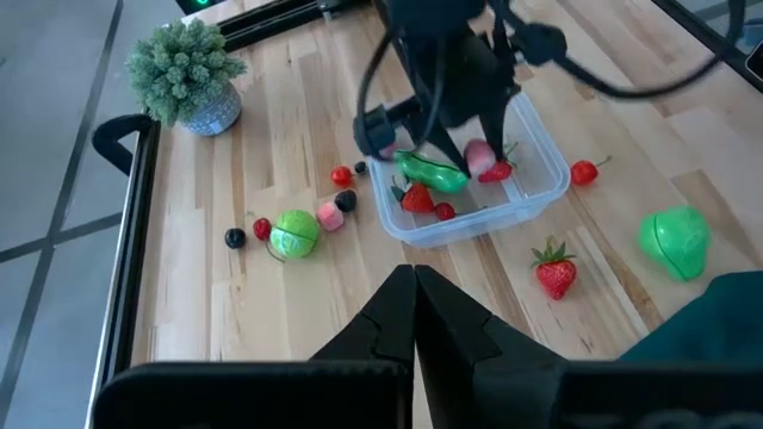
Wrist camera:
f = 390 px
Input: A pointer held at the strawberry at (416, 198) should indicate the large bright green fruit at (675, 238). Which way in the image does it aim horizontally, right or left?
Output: right
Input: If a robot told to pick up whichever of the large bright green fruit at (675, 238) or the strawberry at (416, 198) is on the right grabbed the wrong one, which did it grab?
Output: the strawberry
